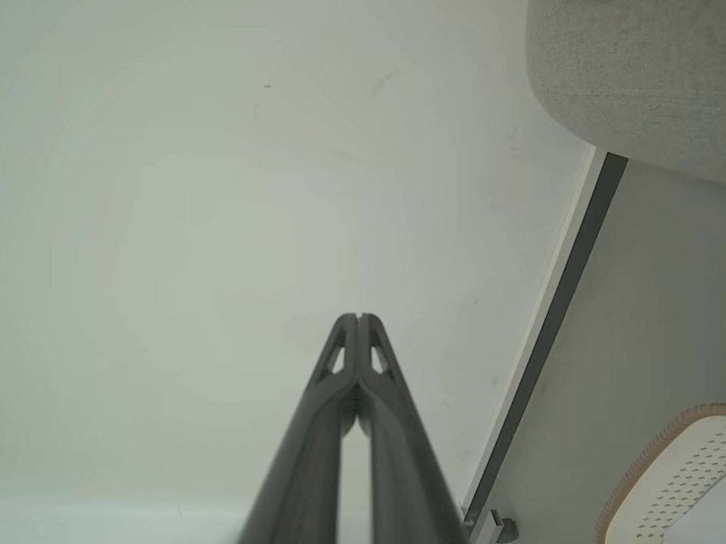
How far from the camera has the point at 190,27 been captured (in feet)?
1.678

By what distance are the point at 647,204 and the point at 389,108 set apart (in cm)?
43.4

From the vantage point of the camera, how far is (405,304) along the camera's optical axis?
0.701m

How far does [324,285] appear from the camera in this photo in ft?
2.217

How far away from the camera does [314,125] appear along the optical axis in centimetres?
57.2

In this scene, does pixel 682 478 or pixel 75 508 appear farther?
pixel 75 508

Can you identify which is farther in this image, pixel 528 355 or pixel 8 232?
pixel 528 355

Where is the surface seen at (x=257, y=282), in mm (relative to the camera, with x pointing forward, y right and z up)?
(666, -192, -20)

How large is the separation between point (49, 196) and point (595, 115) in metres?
0.736

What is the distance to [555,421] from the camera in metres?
0.742

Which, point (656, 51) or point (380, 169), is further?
point (380, 169)

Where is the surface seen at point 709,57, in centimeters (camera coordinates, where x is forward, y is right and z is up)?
(16.6, 15.9, 9.9)

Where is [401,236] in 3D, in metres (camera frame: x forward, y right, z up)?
(0.647, 0.065, 0.062)

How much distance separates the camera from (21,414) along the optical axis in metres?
0.743

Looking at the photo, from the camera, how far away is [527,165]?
0.614 meters

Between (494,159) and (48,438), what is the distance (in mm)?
1089

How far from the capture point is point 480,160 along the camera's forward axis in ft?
1.990

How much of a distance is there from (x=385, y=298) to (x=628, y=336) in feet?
1.352

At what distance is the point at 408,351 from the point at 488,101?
18.25 inches

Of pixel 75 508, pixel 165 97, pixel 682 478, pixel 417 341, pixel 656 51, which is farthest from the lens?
pixel 75 508

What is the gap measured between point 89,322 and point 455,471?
880 millimetres

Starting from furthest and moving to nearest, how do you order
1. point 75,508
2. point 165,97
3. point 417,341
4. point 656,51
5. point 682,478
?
point 75,508 > point 417,341 > point 165,97 > point 682,478 > point 656,51

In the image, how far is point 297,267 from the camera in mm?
658
